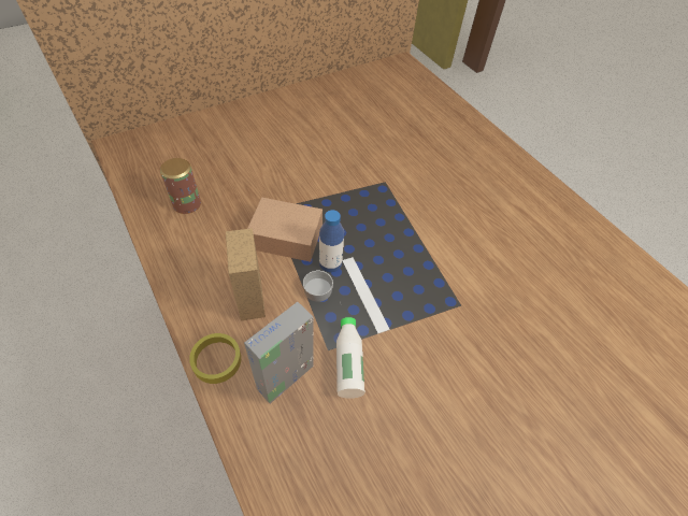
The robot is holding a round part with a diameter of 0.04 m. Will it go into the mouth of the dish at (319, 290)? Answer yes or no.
yes
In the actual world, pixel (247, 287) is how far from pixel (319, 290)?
0.19 m
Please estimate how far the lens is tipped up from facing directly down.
37°
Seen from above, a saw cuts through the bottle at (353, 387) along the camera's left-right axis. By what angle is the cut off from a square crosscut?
6°
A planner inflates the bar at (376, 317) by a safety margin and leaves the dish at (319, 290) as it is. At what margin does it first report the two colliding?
0.05 m
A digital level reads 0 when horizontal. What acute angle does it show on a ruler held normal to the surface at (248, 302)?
0°
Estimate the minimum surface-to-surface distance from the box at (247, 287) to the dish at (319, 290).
0.09 m
